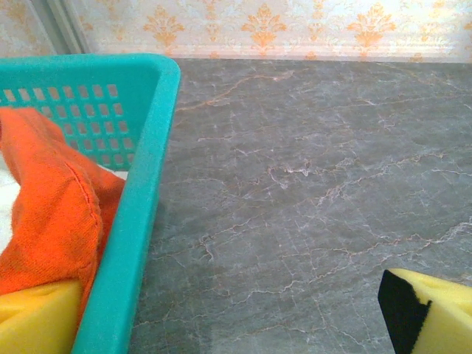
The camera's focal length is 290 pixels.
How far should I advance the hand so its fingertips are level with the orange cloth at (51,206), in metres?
0.010 m
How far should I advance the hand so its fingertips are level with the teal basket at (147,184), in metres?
0.034 m
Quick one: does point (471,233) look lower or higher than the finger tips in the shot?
Higher
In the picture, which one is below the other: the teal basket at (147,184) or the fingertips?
The fingertips
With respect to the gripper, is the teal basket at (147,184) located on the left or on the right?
Left
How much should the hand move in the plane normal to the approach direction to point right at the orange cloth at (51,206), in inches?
Left 2.4 in; up 0.9 in
